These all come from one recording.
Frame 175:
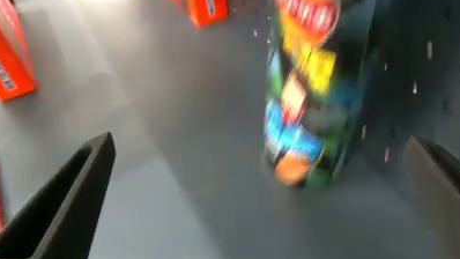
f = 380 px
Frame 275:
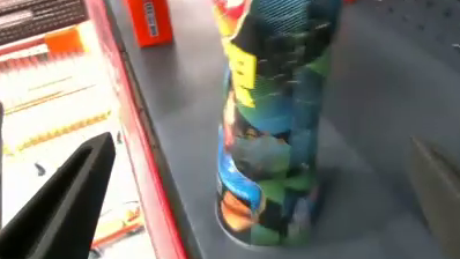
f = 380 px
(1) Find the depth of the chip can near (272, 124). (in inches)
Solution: 7 inches
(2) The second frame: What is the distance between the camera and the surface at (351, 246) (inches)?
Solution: 9 inches
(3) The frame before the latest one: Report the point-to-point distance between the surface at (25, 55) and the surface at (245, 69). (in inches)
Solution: 10 inches
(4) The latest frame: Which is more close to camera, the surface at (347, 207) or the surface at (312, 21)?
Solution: the surface at (312, 21)
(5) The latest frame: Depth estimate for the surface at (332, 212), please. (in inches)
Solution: 10 inches
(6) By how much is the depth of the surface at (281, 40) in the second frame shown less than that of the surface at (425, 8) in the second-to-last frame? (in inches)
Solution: 3 inches
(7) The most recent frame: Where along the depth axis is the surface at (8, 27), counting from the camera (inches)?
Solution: 29 inches
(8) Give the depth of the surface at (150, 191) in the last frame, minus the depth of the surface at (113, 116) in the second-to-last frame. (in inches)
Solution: -4 inches
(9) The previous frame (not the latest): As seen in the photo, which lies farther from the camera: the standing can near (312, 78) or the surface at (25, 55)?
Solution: the surface at (25, 55)
